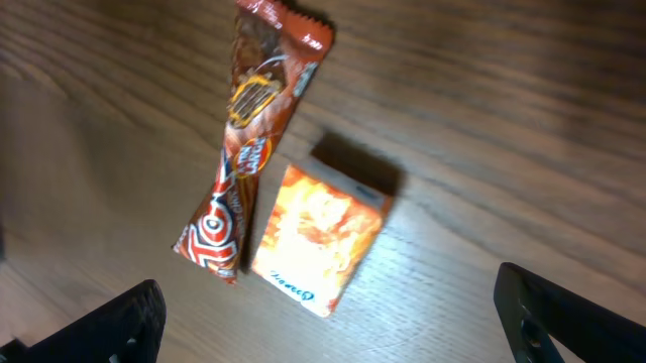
Q: How far is the orange-and-white packet seen at (x=328, y=215) from the end of the gripper fingers (cm)? A rough figure will do.
A: The gap is 6 centimetres.
